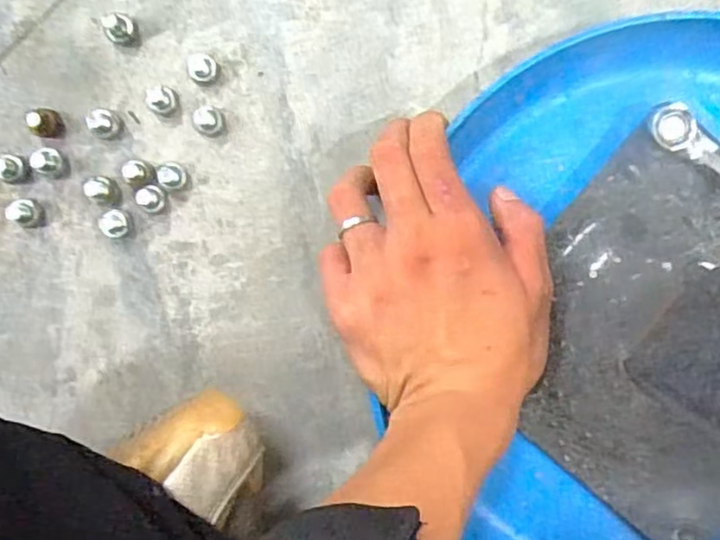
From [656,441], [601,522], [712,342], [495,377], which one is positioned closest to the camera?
[712,342]

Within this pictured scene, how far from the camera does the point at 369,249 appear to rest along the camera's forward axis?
0.294 metres

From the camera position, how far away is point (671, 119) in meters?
0.306

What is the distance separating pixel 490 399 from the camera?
27.9 centimetres

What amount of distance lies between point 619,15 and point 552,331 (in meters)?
0.159

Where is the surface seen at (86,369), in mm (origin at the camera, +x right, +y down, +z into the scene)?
(-142, 52, 352)

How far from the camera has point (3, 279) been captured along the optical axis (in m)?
0.352

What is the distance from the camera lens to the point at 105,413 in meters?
0.352

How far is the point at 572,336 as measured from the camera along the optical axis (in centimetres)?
31.0

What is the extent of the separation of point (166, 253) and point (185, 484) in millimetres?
128

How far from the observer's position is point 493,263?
0.287m

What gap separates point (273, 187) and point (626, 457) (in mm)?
218

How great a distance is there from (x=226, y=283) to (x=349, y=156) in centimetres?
9.0

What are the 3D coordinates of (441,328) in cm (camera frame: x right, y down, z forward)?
(3.5, 2.5, 28.6)

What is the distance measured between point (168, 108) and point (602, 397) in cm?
25.2

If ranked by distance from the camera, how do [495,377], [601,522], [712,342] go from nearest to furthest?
[712,342]
[495,377]
[601,522]

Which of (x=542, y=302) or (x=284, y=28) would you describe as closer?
(x=542, y=302)

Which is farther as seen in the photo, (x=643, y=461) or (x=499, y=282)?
(x=643, y=461)

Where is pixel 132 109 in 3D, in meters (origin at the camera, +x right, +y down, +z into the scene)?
(-0.113, -0.080, 0.344)

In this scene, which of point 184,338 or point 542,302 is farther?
point 184,338

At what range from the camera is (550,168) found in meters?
0.330

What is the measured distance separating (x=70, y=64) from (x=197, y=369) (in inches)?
6.46

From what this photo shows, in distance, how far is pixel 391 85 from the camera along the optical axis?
0.338 meters
